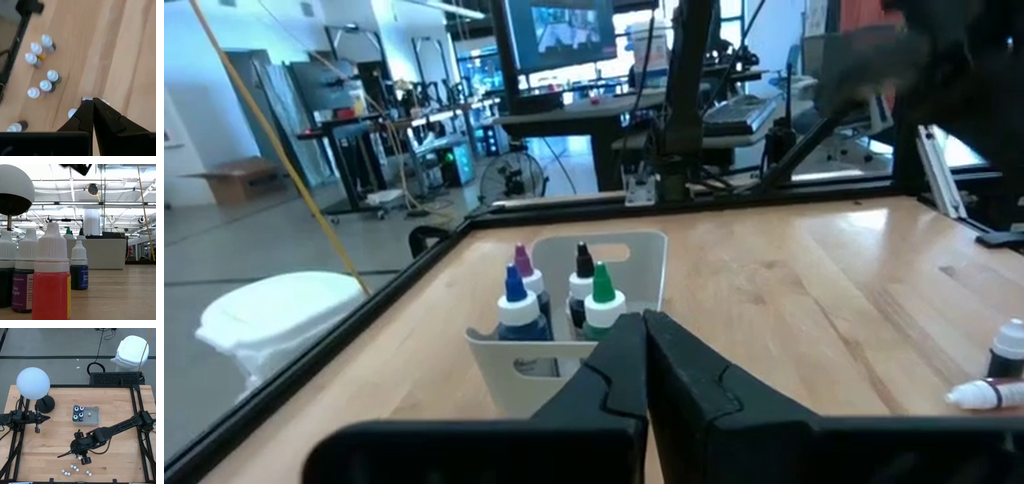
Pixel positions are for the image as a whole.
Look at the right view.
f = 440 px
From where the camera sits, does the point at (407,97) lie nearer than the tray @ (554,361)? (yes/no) no
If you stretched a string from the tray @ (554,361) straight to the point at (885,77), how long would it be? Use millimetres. 254 mm
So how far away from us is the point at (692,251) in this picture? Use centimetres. 58.6 cm
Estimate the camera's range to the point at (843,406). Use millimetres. 302 mm
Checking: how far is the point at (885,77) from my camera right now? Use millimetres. 226 mm
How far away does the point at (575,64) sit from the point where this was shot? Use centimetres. 142.4 cm
